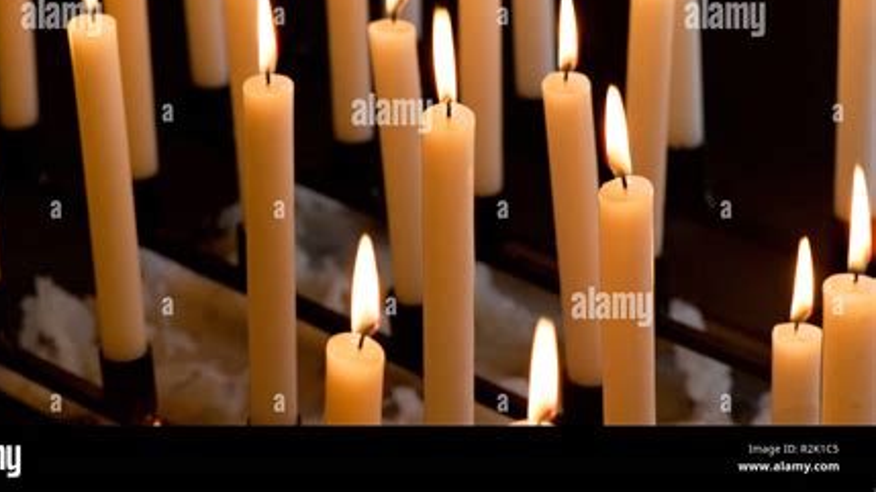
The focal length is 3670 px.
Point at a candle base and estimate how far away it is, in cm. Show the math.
Position in the image: (131, 388)
Endpoints: (101, 352), (141, 423)
Size in the image = sqrt((141 - 101)**2 + (423 - 352)**2) = 81 px
Real size ~ 3.4 cm
Depth = focal length * real size / size in the image = 3670 * 3.4 / 81 = 154.0 cm
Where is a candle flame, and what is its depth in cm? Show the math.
Position in the image: (544, 374)
Endpoints: (542, 423), (546, 319)
Size in the image = sqrt((546 - 542)**2 + (423 - 319)**2) = 104 px
Real size ~ 3.8 cm
Depth = focal length * real size / size in the image = 3670 * 3.8 / 104 = 134.1 cm
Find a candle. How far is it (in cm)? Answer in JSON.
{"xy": [272, 233], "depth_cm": 147.1}
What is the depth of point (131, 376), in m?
1.54
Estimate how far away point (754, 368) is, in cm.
153.4
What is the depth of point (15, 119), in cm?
170.1
